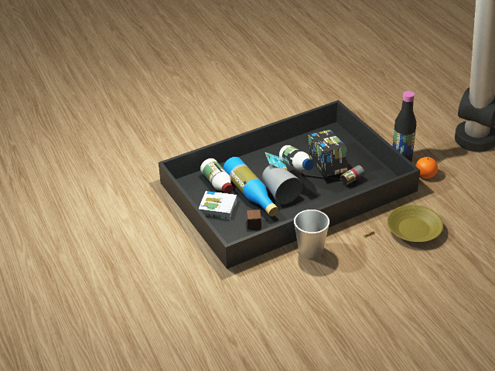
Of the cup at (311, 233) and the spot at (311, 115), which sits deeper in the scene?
the spot at (311, 115)

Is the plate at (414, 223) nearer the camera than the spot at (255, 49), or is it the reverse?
the plate at (414, 223)

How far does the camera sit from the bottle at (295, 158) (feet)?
7.8 feet

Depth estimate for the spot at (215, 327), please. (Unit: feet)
6.7 feet

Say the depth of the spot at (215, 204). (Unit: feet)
7.7 feet

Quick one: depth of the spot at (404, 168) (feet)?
8.0 feet

